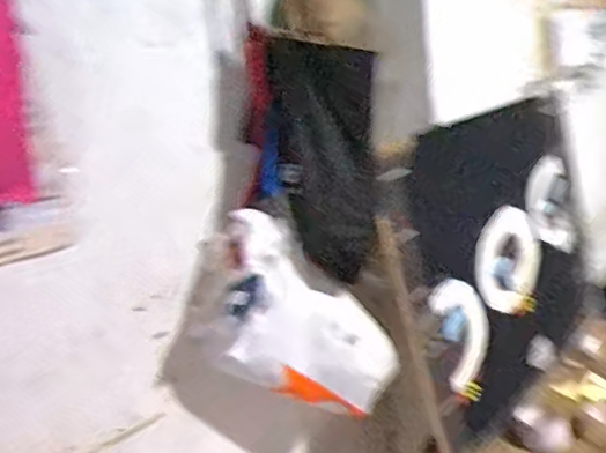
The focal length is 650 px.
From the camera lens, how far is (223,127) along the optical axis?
105.9cm

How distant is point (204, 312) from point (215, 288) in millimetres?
47

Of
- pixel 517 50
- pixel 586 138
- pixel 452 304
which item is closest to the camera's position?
pixel 452 304

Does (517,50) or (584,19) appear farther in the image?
(584,19)

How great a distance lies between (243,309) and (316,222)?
16.7 cm

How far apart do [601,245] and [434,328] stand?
1276 mm

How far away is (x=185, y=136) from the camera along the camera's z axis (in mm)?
1331

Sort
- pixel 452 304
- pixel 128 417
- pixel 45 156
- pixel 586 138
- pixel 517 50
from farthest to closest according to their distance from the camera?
pixel 586 138, pixel 517 50, pixel 452 304, pixel 128 417, pixel 45 156

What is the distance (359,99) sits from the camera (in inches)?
38.52

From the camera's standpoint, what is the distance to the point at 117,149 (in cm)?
110.7

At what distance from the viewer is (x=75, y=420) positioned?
36.07 inches

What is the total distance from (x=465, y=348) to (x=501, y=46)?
736 mm

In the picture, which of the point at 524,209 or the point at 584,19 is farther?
the point at 584,19

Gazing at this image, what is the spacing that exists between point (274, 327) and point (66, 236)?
1.102 feet

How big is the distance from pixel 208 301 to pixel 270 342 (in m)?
0.115

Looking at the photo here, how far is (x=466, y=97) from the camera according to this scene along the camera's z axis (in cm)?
127.0

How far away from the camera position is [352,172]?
3.191ft

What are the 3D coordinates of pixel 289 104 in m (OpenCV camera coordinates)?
(-0.019, -0.178, 0.948)

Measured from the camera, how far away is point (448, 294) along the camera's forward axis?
44.46 inches

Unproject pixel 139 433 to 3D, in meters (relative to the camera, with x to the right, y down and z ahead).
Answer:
(-0.249, 0.315, 0.987)

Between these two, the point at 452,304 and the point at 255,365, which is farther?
the point at 452,304

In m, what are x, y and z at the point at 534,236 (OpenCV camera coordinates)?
(0.501, 0.021, 1.406)

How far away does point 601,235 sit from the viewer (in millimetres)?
2124
